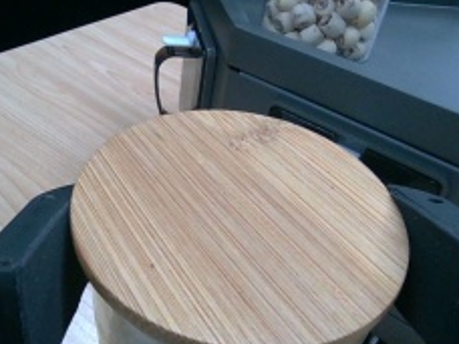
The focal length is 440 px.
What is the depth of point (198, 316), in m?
0.066
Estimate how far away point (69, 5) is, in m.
1.284
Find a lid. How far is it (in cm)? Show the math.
Position in the image: (238, 234)
Edge pixels: (73, 236), (405, 236)
Span in the image = 405 - 73 = 332 px
True span ~ 6.2 cm
Distance = focal length * true span / span in the image = 440 * 6.2 / 332 = 8.2 cm
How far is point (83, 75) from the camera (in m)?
0.448
